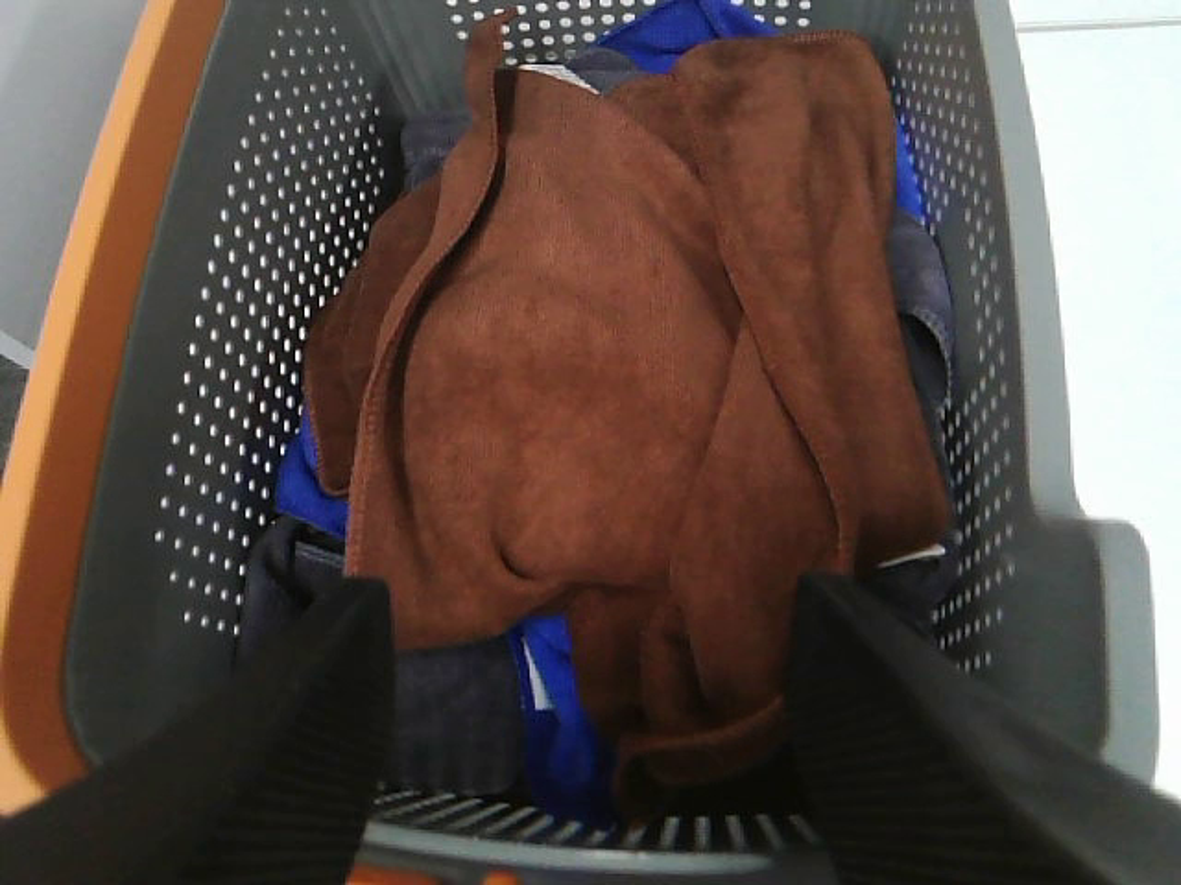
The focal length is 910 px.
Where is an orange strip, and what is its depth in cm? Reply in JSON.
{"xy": [93, 369], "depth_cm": 24.8}
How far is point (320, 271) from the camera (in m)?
0.383
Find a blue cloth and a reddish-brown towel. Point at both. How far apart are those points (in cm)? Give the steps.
Blue cloth: at (303, 489), depth ≈ 33.0 cm
Reddish-brown towel: at (609, 388), depth ≈ 28.8 cm
Offset in the image plane ≈ 11.5 cm
Depth offset = 33.0 − 28.8 = 4.2 cm
Straight-line distance = √(offset in the image plane² + depth offset²) = √(11.5² + 4.2²) = 12.2 cm
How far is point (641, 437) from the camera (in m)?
0.279
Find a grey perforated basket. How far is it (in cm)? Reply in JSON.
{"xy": [222, 369], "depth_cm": 31.3}
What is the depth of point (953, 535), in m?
0.278
